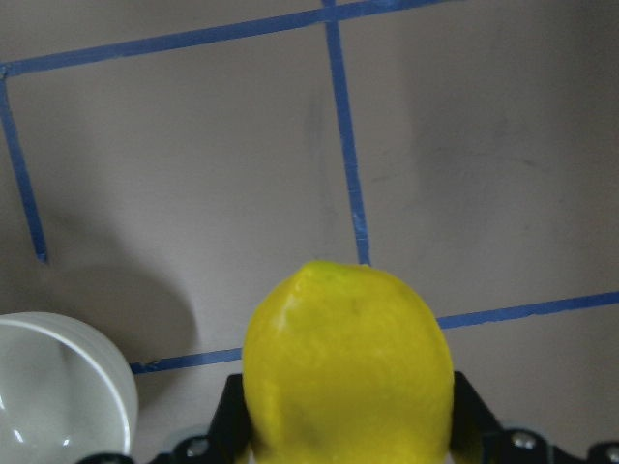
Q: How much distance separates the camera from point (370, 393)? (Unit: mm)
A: 134 millimeters
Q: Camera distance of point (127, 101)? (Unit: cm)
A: 32.1 centimeters
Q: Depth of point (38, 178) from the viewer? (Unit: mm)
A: 333 millimeters
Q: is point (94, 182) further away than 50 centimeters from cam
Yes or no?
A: no
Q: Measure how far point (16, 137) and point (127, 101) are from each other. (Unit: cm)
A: 8.7 centimeters
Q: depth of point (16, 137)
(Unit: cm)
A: 32.7 centimeters
